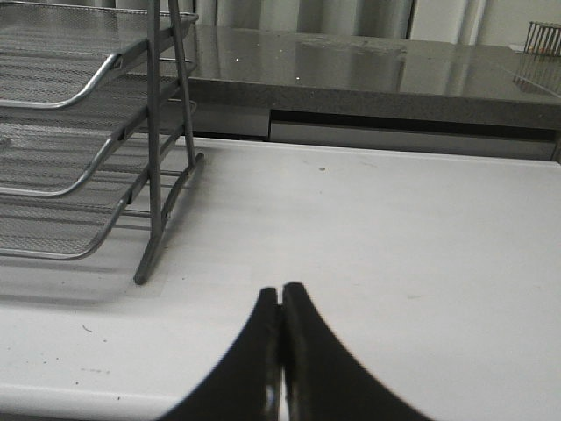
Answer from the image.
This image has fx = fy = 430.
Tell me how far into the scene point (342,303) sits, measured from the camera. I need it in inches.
approx. 14.7 in

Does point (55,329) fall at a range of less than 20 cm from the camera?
no

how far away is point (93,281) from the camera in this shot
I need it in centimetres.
approx. 37.9 cm

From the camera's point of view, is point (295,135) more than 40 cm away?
yes

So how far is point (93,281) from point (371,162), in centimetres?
approx. 41.9 cm

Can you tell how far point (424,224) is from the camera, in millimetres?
approx. 501 mm

